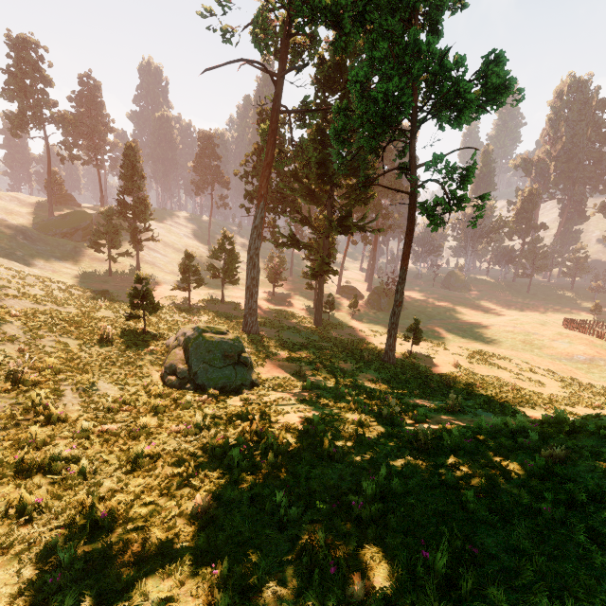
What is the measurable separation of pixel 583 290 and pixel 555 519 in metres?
97.6

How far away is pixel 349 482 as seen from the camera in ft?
19.4

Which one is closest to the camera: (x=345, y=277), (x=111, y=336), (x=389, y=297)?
(x=111, y=336)

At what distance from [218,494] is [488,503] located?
4.56 metres

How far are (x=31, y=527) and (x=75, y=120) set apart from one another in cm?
6150

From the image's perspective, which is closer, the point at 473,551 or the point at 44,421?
the point at 473,551

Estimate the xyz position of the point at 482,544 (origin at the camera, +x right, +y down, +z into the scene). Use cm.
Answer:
(235, 317, 397)

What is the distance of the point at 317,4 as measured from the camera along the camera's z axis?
55.6 ft

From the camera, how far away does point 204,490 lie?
573 cm

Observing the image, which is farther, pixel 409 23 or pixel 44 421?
pixel 409 23

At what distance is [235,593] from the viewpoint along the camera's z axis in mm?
3631

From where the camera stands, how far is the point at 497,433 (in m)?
7.46

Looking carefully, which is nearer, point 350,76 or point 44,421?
point 44,421

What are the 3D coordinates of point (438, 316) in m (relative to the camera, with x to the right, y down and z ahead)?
(22.93, 2.32, 51.12)

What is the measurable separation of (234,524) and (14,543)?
3199mm

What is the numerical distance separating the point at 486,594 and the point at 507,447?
371cm

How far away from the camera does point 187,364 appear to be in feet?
41.3

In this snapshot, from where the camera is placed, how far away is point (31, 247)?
37656 mm

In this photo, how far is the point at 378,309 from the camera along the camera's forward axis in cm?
5278

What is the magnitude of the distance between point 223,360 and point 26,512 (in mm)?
8216

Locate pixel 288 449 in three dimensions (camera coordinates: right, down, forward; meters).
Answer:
(-0.36, 3.60, 7.46)

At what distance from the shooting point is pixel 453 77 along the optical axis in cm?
1578

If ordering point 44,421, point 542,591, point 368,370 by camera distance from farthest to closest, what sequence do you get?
1. point 368,370
2. point 44,421
3. point 542,591
